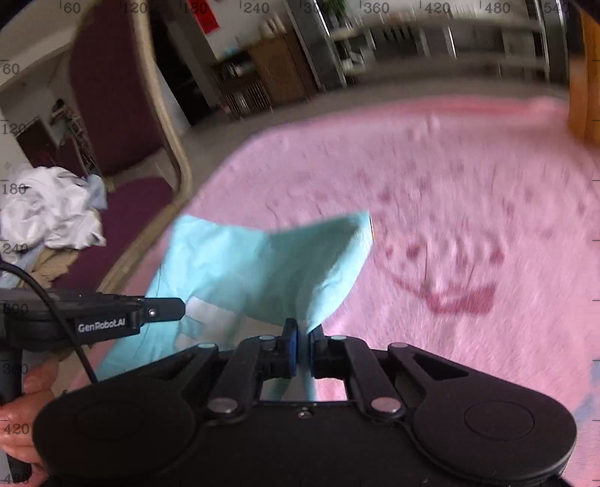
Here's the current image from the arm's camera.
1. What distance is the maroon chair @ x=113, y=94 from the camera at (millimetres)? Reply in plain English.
Close to 407 mm.
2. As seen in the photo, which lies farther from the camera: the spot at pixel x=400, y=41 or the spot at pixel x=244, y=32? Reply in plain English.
the spot at pixel x=244, y=32
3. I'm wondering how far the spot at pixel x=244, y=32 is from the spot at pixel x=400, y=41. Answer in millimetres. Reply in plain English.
It's about 1351 mm.
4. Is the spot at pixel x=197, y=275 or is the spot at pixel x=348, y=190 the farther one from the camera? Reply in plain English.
The spot at pixel x=348, y=190, I'd say.
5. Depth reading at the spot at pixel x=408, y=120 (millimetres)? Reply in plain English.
It's 351 mm away.
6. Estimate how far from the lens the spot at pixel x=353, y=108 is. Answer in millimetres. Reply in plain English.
1503 mm or so.
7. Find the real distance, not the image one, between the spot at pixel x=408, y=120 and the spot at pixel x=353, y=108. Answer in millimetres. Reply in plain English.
Around 1364 mm, point to point.
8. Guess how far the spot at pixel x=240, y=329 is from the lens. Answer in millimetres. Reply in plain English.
Depth: 180 mm.
